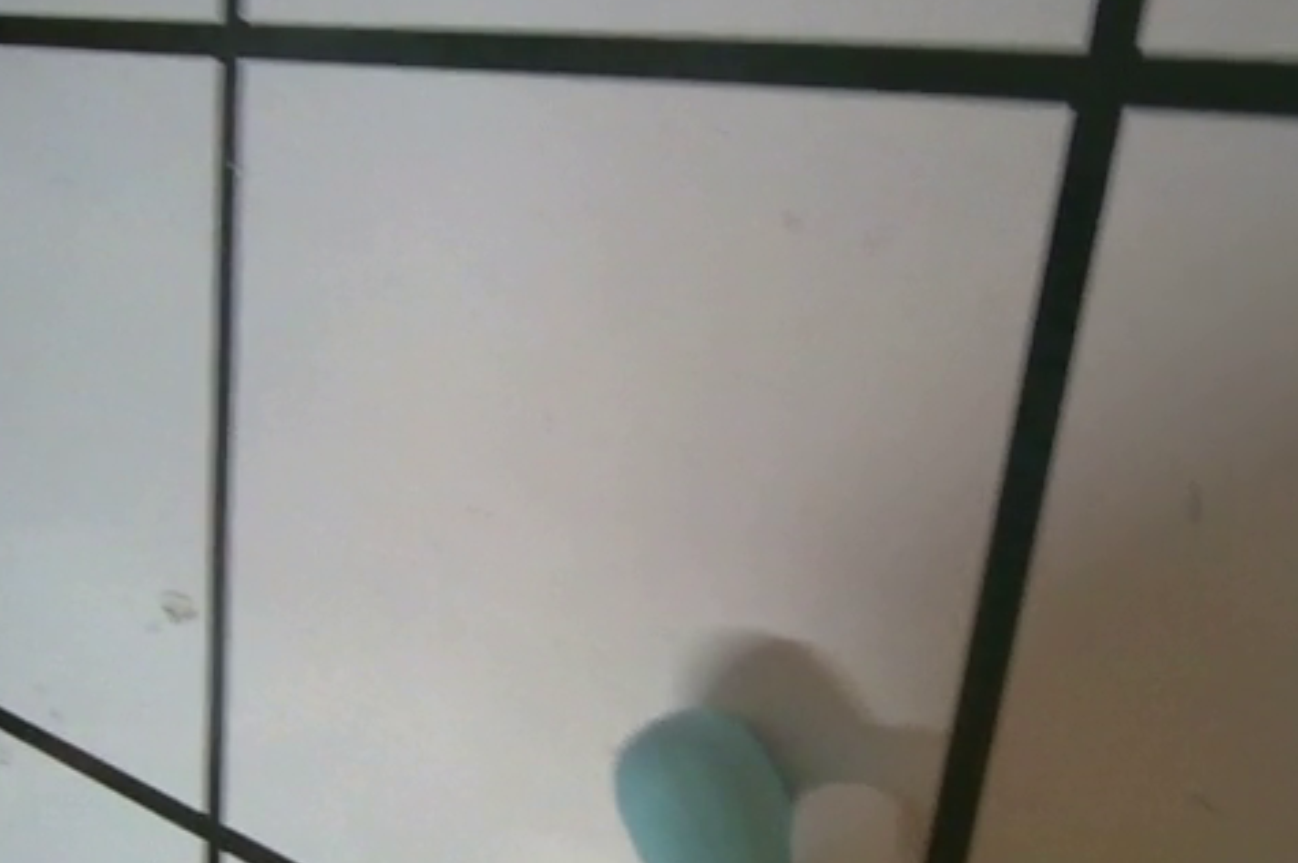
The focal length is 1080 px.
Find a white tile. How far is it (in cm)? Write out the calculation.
Location: (64, 165)
Edges: (64, 55), (64, 736)
Size in the image = 736 - 55 = 681 px
Actual size ≈ 9.5 cm
Depth = focal length × actual size / size in the image = 1080 × 9.5 / 681 = 15.1 cm
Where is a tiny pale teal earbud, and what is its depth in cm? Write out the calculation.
Location: (700, 793)
Edges: (640, 858), (785, 786)
Size in the image = √((785 - 640)² + (858 - 786)²) = 162 px
Actual size ≈ 1.5 cm
Depth = focal length × actual size / size in the image = 1080 × 1.5 / 162 = 10.0 cm
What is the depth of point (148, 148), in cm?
13.1
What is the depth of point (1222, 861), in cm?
8.4
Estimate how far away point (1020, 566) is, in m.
0.088
